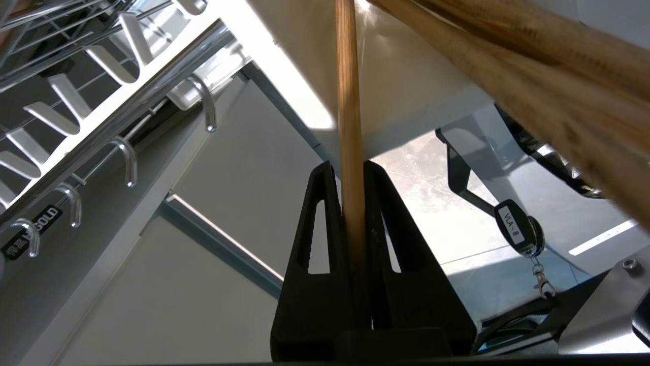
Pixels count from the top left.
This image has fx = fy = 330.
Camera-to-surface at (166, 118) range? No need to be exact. 69 cm
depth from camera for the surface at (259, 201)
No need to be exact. 53 cm
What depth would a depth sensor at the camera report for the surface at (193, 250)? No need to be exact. 40 cm
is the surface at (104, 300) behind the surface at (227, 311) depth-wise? no
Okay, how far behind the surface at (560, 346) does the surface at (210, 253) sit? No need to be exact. 17 cm
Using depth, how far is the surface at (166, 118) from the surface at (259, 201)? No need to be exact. 32 cm
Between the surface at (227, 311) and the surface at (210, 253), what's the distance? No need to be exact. 7 cm
